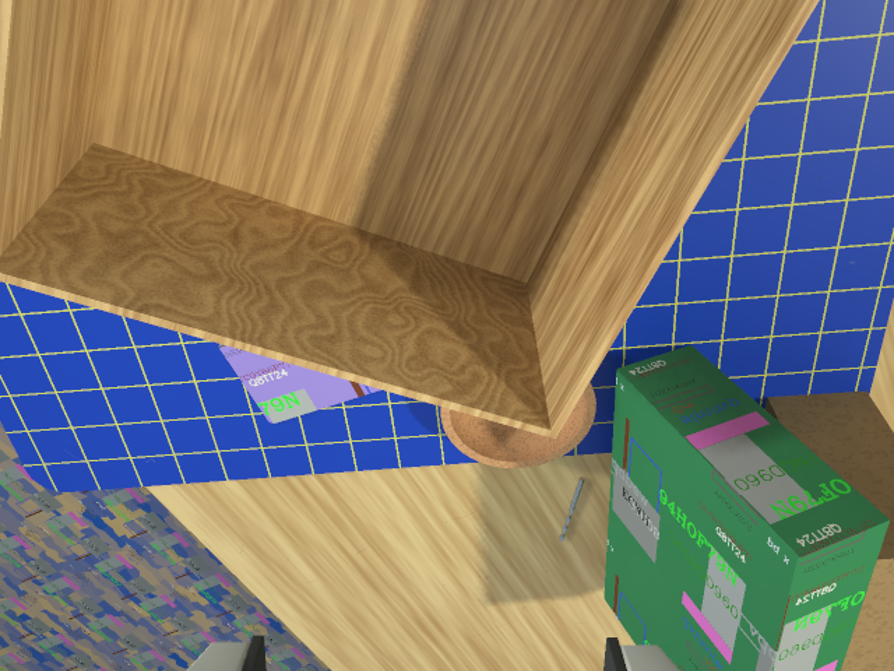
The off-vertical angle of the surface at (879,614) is 90 degrees.
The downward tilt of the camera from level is 55 degrees.
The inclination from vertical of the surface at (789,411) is 0 degrees.
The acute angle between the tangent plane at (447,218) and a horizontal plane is 0 degrees.
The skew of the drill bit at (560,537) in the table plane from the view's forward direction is 10 degrees.
